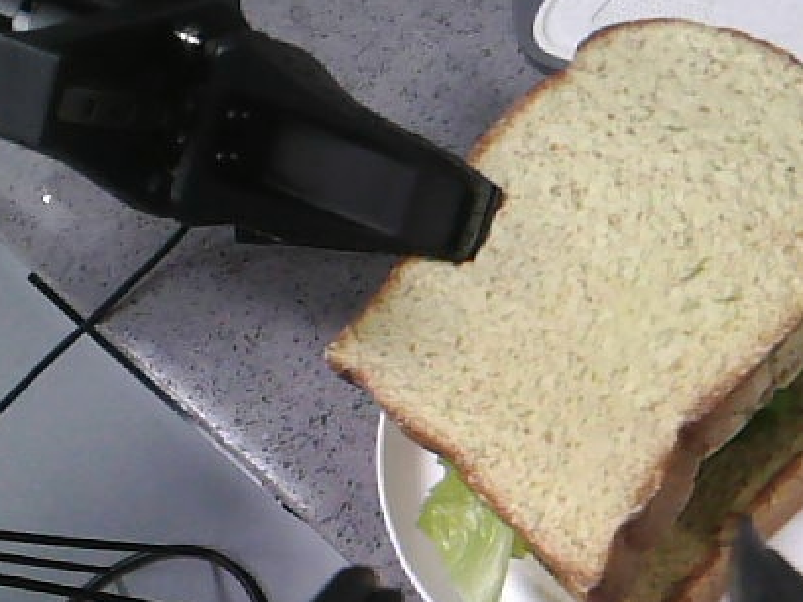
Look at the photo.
> Is the thick bread slice at (x=691, y=180) thinner than 30 cm in width?
yep
> Would the thick bread slice at (x=691, y=180) need to be nudged right or left to be horizontally centred in the image?
left
